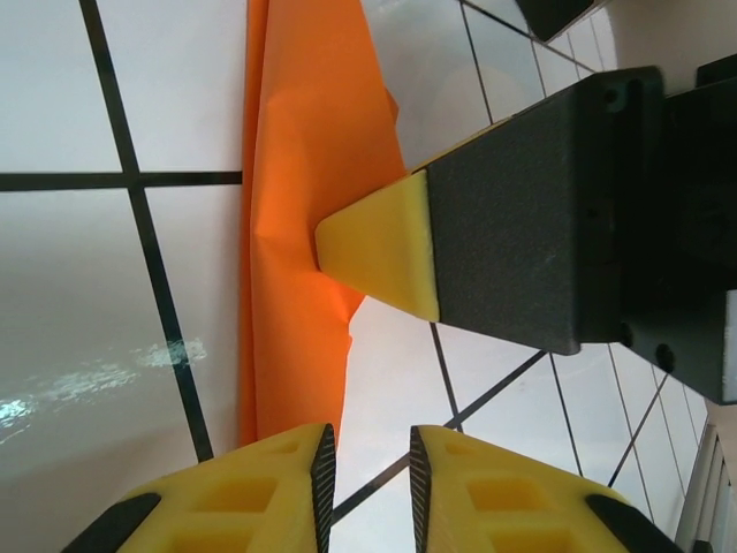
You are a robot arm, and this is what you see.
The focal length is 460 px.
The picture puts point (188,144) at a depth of 119 mm.
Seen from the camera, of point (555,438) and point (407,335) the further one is point (555,438).
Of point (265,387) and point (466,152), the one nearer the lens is point (466,152).
